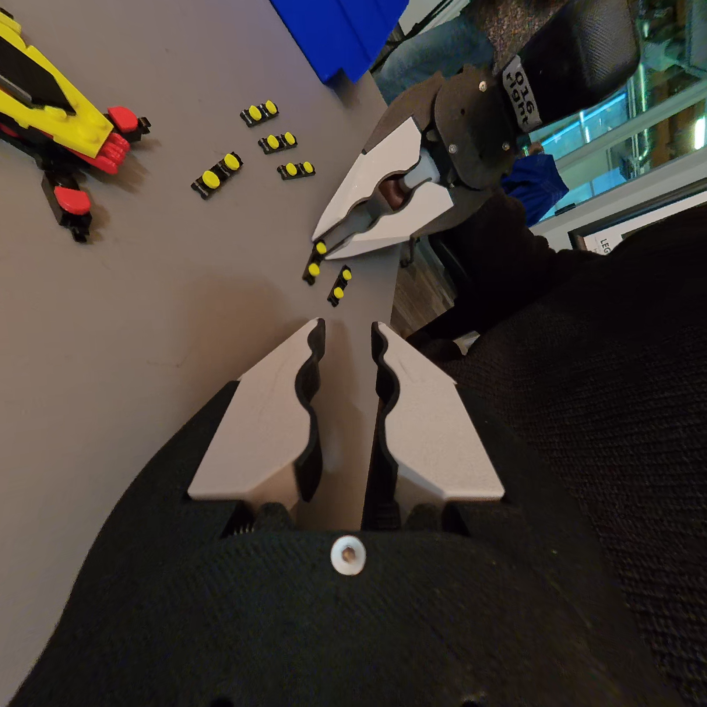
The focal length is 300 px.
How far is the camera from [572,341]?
0.237 meters

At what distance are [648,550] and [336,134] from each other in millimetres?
390

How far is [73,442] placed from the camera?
0.297ft

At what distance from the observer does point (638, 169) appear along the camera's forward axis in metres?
3.720

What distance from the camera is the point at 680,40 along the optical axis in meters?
3.153

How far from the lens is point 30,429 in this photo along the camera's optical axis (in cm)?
8.4

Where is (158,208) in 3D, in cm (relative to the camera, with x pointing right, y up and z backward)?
(-8.7, 6.5, -13.3)

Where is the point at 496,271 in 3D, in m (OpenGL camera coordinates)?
(0.177, 0.101, -0.366)

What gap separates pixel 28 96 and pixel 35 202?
0.030 m

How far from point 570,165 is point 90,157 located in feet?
15.384

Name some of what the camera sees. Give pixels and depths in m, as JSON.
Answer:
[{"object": "blue bin", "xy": [344, 34], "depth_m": 0.275}]

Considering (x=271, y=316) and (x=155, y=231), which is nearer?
(x=155, y=231)

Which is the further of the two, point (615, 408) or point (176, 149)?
point (615, 408)

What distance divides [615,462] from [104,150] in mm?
282

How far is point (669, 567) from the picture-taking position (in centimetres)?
13.6

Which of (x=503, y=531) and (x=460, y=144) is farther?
(x=460, y=144)

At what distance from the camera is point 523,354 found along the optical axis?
0.848 ft

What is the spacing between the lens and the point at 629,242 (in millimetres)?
280
